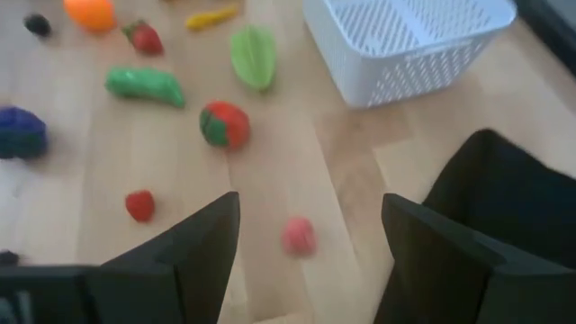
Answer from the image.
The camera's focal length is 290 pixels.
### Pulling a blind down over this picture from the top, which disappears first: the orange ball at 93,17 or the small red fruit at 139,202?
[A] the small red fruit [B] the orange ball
B

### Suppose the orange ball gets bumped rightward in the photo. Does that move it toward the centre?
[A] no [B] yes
B

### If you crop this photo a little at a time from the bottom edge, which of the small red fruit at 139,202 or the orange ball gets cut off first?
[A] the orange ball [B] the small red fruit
B

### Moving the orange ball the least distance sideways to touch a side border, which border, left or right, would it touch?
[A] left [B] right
A

